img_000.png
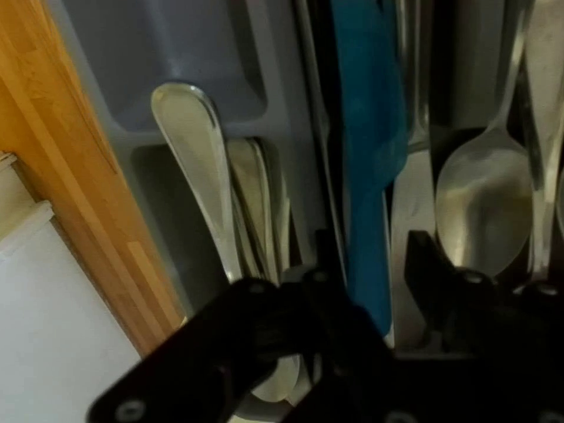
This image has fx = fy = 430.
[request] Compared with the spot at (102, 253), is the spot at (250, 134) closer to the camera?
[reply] yes
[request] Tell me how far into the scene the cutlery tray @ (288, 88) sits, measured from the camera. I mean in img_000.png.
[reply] About 146 mm from the camera.
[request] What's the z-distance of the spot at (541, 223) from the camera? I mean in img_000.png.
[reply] Estimated at 177 mm.
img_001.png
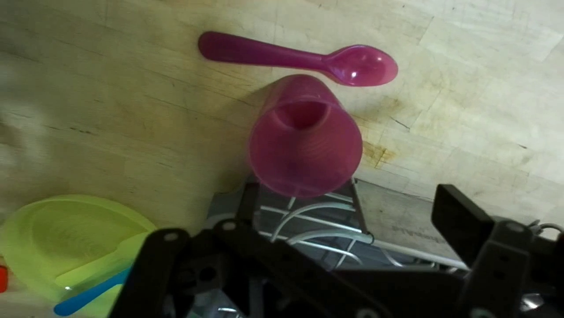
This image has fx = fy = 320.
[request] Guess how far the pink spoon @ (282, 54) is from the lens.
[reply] 260 mm from the camera.
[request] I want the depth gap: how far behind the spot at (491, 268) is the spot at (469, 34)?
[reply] I'd say 167 mm.
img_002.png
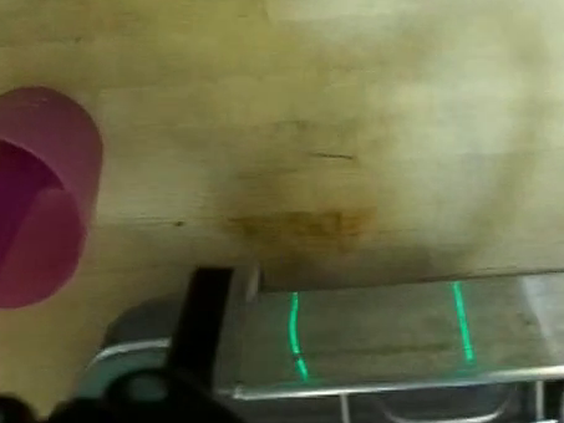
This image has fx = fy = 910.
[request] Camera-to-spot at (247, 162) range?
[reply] About 427 mm.
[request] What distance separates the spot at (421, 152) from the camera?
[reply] Maybe 421 mm.
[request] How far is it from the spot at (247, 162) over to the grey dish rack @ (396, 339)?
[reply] Just about 120 mm.
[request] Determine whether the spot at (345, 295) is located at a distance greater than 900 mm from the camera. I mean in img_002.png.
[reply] no
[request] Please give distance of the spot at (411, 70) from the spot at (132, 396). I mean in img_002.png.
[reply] Best guess: 312 mm.
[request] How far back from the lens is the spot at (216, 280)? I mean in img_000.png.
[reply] Approximately 211 mm.
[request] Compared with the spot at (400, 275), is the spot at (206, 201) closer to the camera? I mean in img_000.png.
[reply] yes
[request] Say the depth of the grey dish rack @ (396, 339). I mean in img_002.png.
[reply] That's 352 mm.
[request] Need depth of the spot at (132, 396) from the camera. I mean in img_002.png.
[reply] The depth is 114 mm.
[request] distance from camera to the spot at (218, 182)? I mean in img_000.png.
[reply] It's about 165 mm away.
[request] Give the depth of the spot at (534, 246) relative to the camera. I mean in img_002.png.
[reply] Roughly 440 mm.
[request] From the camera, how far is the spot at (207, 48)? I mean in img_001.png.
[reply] Around 256 mm.
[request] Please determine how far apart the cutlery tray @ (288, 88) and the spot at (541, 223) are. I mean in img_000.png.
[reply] It's about 119 mm.
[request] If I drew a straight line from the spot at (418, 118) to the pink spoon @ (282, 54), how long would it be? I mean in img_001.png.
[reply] That's roughly 135 mm.
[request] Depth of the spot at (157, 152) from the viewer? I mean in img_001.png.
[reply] Somewhere near 311 mm.
